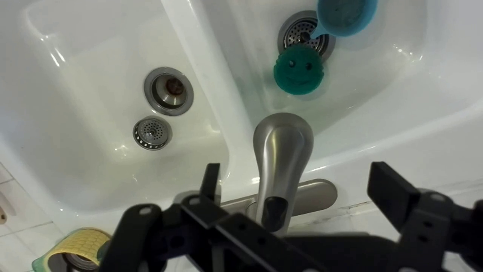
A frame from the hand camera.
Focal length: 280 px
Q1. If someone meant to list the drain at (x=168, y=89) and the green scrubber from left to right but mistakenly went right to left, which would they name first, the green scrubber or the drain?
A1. The green scrubber.

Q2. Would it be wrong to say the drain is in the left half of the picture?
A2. No.

